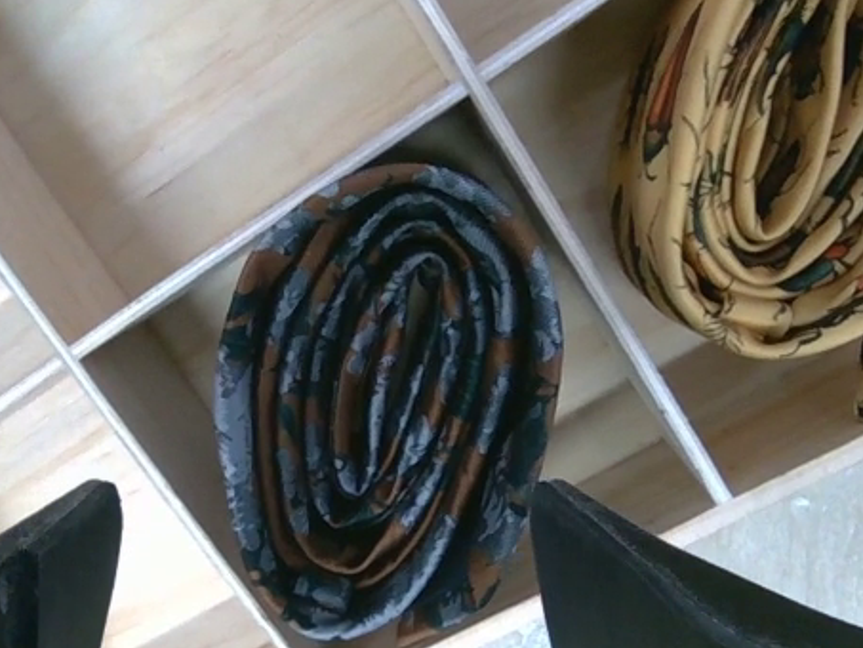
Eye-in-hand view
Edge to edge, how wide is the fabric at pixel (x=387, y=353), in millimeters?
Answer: The fabric at pixel (x=387, y=353): about 71 millimeters.
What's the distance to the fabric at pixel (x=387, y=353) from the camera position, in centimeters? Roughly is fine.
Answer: Its depth is about 18 centimeters.
